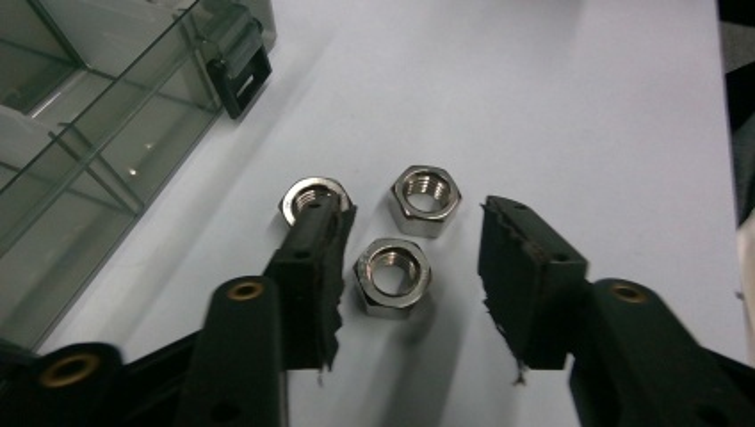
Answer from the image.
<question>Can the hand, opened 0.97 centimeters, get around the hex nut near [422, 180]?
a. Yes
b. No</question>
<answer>b. No</answer>
